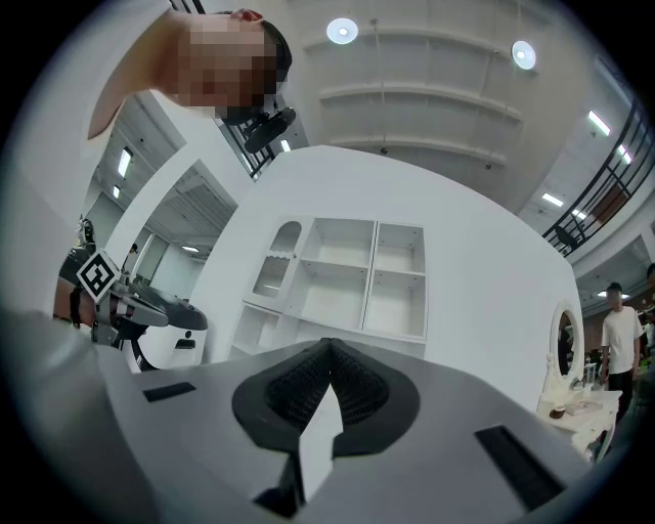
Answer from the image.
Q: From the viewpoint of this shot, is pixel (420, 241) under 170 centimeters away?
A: Yep
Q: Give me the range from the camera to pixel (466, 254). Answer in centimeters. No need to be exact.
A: 91
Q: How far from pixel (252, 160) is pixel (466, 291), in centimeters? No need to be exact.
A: 311
